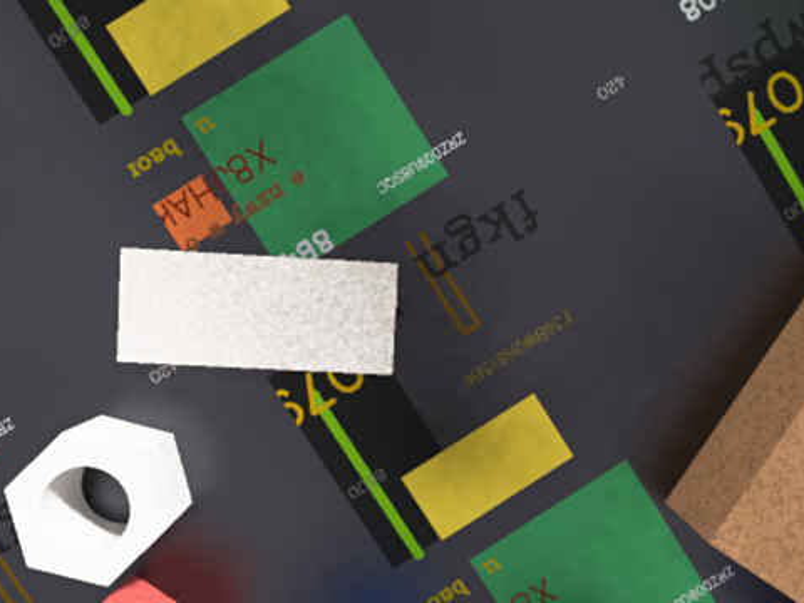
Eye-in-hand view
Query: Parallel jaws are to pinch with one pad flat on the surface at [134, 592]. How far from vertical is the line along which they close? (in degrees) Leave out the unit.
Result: 90
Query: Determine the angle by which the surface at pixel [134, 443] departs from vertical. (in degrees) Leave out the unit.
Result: 1
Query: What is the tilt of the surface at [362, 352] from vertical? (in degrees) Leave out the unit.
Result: 90
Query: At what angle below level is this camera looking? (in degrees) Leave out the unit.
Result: 87
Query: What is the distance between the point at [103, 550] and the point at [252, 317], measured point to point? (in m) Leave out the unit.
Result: 0.075
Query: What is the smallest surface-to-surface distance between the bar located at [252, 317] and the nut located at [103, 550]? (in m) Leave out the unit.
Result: 0.019
